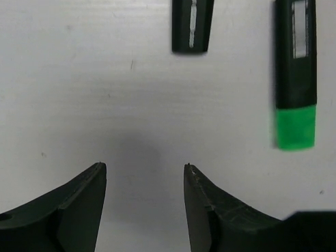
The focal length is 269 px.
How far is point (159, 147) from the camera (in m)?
0.21
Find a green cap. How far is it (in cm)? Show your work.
Position in the image: (296, 128)
Edge pixels: (277, 128), (315, 128)
Span in the image = 315 - 277 = 38 px
Physical span ≈ 2.6 cm
Distance from the camera = focal length · physical span / span in the image = 269 · 2.6 / 38 = 18.4 cm
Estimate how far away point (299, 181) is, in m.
0.22
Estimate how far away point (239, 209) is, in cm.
8.3
